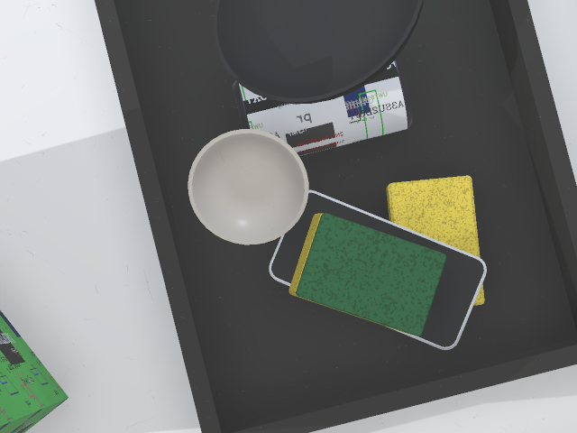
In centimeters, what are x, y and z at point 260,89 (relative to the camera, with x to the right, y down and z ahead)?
(-2.0, -8.9, 106.1)

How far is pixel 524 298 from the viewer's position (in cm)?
113.7

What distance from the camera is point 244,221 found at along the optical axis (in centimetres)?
109.3

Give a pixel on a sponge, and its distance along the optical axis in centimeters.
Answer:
[368, 273], 105.4 centimeters

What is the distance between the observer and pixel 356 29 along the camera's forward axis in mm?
1083

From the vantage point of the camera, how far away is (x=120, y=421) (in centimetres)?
113.3

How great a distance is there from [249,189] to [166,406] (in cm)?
17.9

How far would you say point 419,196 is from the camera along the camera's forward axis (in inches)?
43.76

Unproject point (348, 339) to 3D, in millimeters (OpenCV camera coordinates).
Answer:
(45, 93, 1134)

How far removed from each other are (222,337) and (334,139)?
174 mm

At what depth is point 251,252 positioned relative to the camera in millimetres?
1138

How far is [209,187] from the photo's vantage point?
42.80 inches

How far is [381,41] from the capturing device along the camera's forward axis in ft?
3.510

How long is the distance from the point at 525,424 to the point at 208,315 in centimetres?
25.2

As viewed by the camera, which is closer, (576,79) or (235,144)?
(235,144)

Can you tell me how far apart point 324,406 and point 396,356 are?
7.9 centimetres
